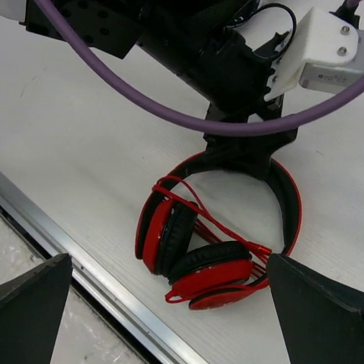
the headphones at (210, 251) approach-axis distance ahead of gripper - 9.0 cm
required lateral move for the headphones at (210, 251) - right
